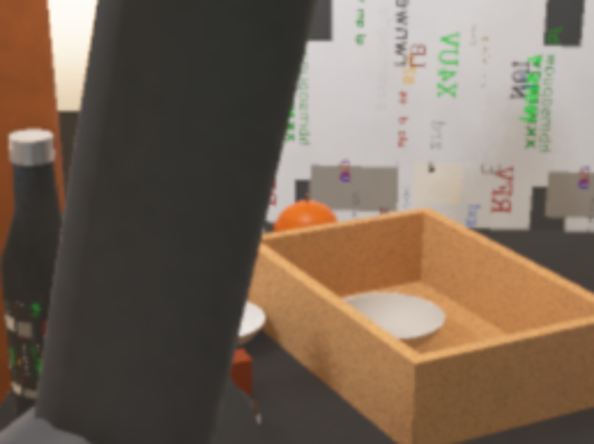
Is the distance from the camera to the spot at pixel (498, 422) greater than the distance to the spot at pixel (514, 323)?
No

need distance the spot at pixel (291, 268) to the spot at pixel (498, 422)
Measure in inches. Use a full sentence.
A string stretched from the spot at pixel (291, 268) to the spot at pixel (498, 422) would measure 9.2 inches.

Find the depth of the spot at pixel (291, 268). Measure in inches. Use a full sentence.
In camera coordinates, the spot at pixel (291, 268) has a depth of 42.9 inches.

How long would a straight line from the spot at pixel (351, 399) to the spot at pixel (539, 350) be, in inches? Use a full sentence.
Taking depth into account, the spot at pixel (351, 399) and the spot at pixel (539, 350) are 6.1 inches apart.

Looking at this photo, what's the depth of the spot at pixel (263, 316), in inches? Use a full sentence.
The distance from the camera to the spot at pixel (263, 316) is 44.1 inches.

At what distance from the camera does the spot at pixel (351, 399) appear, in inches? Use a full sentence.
The z-distance from the camera to the spot at pixel (351, 399) is 39.7 inches.

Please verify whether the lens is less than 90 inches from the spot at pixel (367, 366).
Yes

